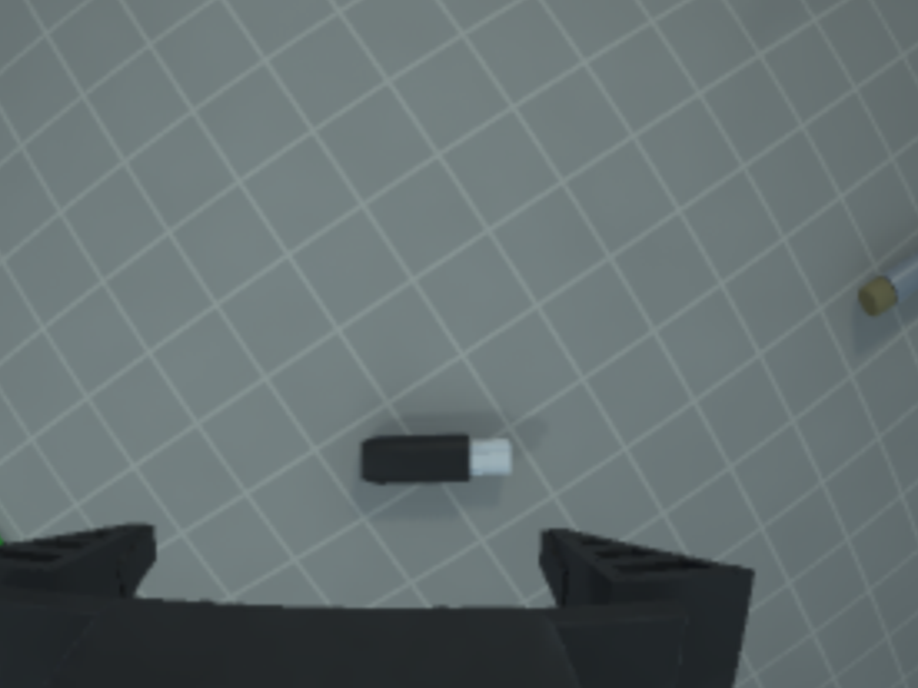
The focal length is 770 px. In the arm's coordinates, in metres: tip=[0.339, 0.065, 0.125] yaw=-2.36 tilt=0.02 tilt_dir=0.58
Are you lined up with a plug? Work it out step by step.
Plug: pixel (430, 460)
Where the gripper would land: (372, 415)
Offset right in the picture ≈ 0.022 m
Offset up in the picture ≈ -0.013 m
Picture right, in the arm's axes = (cos(yaw), sin(yaw)) = (cos(-2.36), sin(-2.36)) = (-0.710, -0.704)
Picture up, in the arm's axes = (-sin(yaw), cos(yaw)) = (0.704, -0.710)
Move = offset right × picture right + offset up × picture up = 0.022 × (-0.710, -0.704) + (-0.013) × (0.704, -0.710) = (-0.025, -0.006) m
New position = tip + move = (0.339, 0.065) + (-0.025, -0.006) = (0.314, 0.059) m
Length of the move = √((-0.025)² + (-0.006)²) = 0.026 m
Lined up (within 0.02 m)? 0.026 ≥ 0.02, so no
